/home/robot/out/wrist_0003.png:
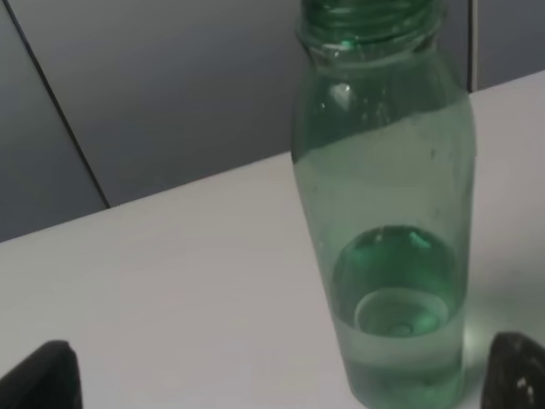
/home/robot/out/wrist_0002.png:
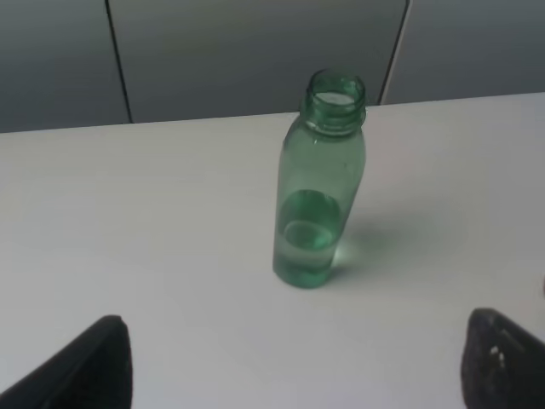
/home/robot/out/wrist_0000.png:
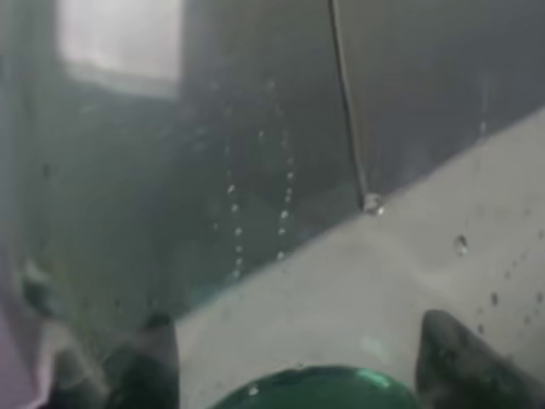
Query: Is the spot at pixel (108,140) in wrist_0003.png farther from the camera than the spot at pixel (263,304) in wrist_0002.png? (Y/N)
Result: Y
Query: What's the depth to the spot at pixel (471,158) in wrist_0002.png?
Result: 60.3 centimetres
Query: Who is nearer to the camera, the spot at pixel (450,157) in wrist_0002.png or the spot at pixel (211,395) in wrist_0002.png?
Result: the spot at pixel (211,395) in wrist_0002.png
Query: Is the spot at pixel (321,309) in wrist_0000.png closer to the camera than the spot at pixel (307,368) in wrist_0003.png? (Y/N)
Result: Y
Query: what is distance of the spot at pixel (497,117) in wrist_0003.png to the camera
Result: 46.0 centimetres
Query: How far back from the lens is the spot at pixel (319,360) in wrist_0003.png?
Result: 32.4 centimetres
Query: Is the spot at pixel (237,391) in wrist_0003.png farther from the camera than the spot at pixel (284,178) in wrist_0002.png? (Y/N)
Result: N
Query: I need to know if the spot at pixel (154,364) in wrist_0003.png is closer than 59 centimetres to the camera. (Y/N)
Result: Y
